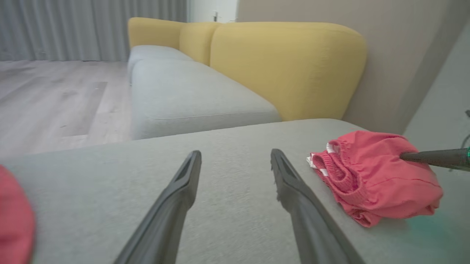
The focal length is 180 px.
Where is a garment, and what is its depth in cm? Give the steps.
Position in the image: (384, 186)
Edges: (346, 134), (408, 217)
Span in the image = √((408 - 346)² + (217 - 134)²) = 104 px
True span ≈ 14.3 cm
Distance = focal length · true span / span in the image = 180 · 14.3 / 104 = 24.8 cm
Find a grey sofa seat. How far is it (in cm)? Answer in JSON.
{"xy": [190, 100], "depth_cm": 65.0}
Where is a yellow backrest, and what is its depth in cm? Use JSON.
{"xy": [296, 61], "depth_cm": 72.0}
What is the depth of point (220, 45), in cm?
134.1
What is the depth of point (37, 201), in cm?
20.8
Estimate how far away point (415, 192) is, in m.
0.213
